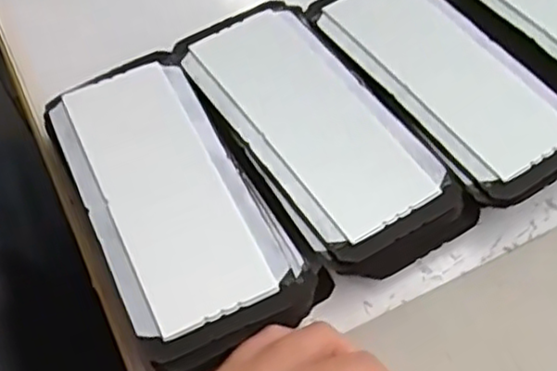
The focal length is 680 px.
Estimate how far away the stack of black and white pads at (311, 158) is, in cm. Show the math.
Edge pixels: (216, 24), (416, 260)
Real span ≈ 15.7 cm
Span in the image = √((416 - 216)² + (260 - 24)²) = 309 px
Depth = focal length · real span / span in the image = 680 · 15.7 / 309 = 34.6 cm
